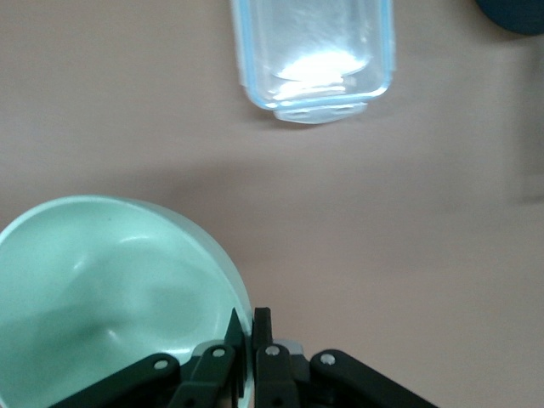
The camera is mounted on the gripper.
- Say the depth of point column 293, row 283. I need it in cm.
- 40.5 centimetres.
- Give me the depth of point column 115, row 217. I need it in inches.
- 6.5 inches.
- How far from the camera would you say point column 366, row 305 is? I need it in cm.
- 41.1 centimetres.
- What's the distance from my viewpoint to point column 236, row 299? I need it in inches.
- 5.3 inches.
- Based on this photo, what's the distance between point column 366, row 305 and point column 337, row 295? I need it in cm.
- 4.1 centimetres.
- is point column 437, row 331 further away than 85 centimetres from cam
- No.
